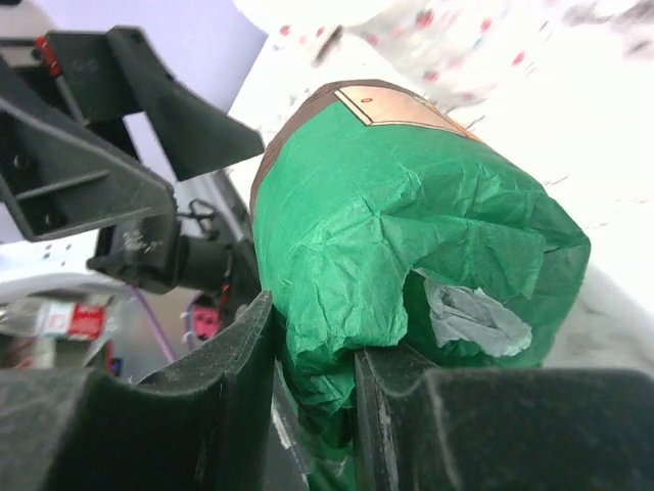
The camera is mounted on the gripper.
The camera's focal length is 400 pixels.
Q1. Work out which of the spot at pixel column 110, row 107 and the spot at pixel column 546, row 476 is closer to the camera.
A1. The spot at pixel column 546, row 476

Q2. The spot at pixel column 596, row 335 to the spot at pixel column 87, row 99, how far in centimetres?
A2. About 31.2 cm

Q3. What's the range from the camera to the spot at pixel column 87, row 99 in centimetres?
A3. About 23.4 cm

Q4. How far back from the lens is the spot at pixel column 50, row 157 in centimetres?
A4. About 19.3 cm

Q5. Would the spot at pixel column 10, row 164 be more than 10 cm from the camera in this shot?
A5. Yes

